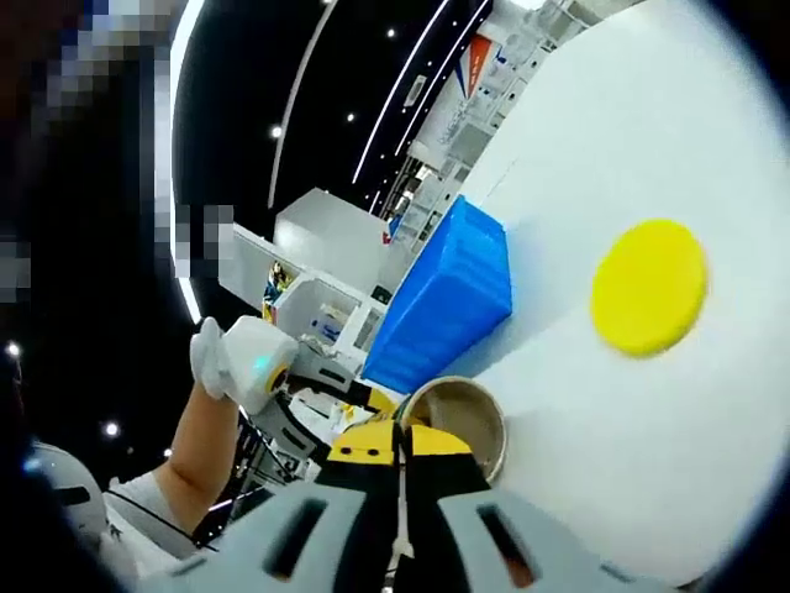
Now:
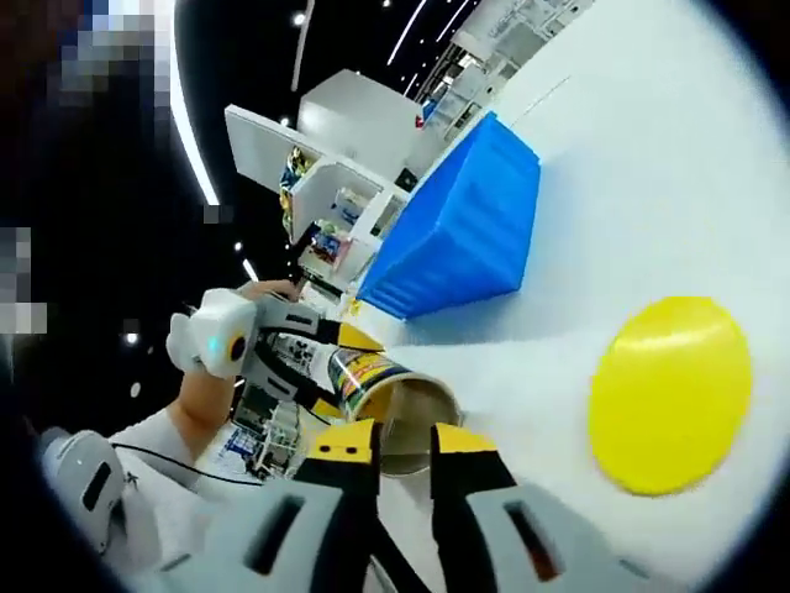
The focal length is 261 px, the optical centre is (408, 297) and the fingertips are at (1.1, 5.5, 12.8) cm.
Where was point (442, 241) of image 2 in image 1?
[444, 283]
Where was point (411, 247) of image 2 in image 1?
[417, 297]
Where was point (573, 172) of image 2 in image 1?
[533, 227]
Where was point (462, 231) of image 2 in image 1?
[459, 272]
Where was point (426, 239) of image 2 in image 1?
[430, 283]
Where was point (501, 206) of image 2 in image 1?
[484, 258]
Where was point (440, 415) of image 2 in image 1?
[476, 418]
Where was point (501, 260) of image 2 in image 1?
[494, 293]
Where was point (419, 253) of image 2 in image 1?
[424, 301]
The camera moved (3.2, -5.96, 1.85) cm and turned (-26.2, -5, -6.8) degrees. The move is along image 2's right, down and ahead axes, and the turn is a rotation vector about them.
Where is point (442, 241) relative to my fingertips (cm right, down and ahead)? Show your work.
Same point in image 1: (444, 283)
Lens distortion: small
Corrected for the turn = (444, 283) rotated by (26.2, 5, 6.8) degrees = (484, 156)
Parallax in y = 156 - 241 = -85 px
Pixels from centre = 156 - 297 = -141 px
Depth = (focal length * move down - pixels from centre * move ahead) / parallax = (261 * (-5.96) - (-141) * 1.85) / (-85) = (-1555.56 - (-260.85)) / (-85) = -1294.71 / (-85) = 15.2 cm
Right of the camera ≈ 2.1 cm
Down from the camera ≈ -3.4 cm
From the fingertips = (right, down, depth) - fingertips = (2.1, -3.4, 15.2) - (1.1, 5.5, 12.8) = (1.0, -8.9, 2.4) cm
Is that point where the fingertips would close? no
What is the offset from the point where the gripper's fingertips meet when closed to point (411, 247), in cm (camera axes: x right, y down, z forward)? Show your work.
Same point in image 1: (417, 297)
Lens distortion: small
Corrected for the turn = (417, 297) rotated by (26.2, 5, 6.8) degrees = (450, 171)
Parallax in y = 171 - 247 = -76 px
Pixels from centre = 171 - 297 = -126 px
Depth = (focal length * move down - pixels from centre * move ahead) / parallax = (261 * (-5.96) - (-126) * 1.85) / (-76) = (-1555.56 - (-233.1)) / (-76) = -1322.46 / (-76) = 17.4 cm
Right of the camera = (x - centre x) * depth / focal length = (411 - 408) * 17.4 / 261 = 0.2 cm
Down from the camera = (y - centre y) * depth / focal length = (247 - 297) * 17.4 / 261 = -3.3 cm
From the fingertips = (right, down, depth) - fingertips = (0.2, -3.3, 17.4) - (1.1, 5.5, 12.8) = (-0.9, -8.8, 4.6) cm
Is that point where the fingertips would close? no
